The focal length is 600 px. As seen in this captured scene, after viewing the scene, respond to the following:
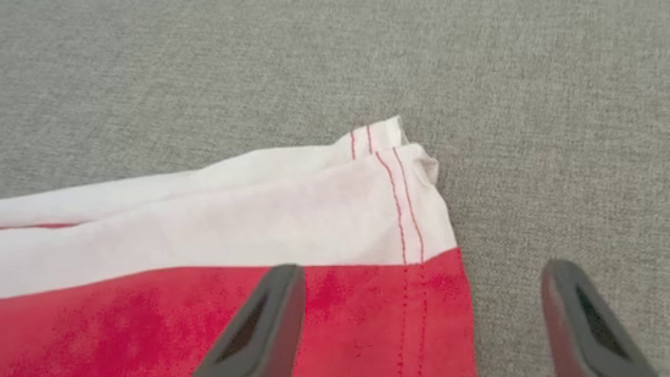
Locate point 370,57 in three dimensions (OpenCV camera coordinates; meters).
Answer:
(0.014, -0.046, 0.216)

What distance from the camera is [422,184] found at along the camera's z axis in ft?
0.56

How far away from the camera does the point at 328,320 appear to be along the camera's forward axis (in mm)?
155

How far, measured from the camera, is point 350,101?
0.20 metres

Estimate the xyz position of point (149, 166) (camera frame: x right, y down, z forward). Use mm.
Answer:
(-59, -7, 208)

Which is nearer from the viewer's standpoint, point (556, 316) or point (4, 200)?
point (556, 316)

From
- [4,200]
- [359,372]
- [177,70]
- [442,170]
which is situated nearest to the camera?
[359,372]

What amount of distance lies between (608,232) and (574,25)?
3.42 inches

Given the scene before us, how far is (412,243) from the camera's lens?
16.2cm

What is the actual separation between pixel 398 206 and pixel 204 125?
3.15 inches

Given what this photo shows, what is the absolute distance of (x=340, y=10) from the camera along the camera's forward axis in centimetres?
23.7

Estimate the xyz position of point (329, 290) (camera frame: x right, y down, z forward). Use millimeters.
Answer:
(-1, 27, 160)

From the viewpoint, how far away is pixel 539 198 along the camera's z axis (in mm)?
164

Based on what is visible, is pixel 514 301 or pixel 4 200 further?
pixel 4 200

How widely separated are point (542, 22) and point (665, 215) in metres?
0.09

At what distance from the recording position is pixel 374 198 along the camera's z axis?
0.565ft

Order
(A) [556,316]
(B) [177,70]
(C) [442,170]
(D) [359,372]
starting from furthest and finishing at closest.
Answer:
(B) [177,70], (C) [442,170], (D) [359,372], (A) [556,316]

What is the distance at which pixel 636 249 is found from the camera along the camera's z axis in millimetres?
147

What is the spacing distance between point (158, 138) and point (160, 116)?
11 mm

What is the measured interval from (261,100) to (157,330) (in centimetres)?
8.9

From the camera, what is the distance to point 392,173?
0.574ft

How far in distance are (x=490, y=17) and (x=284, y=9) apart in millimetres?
80

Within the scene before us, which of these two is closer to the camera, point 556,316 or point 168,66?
point 556,316
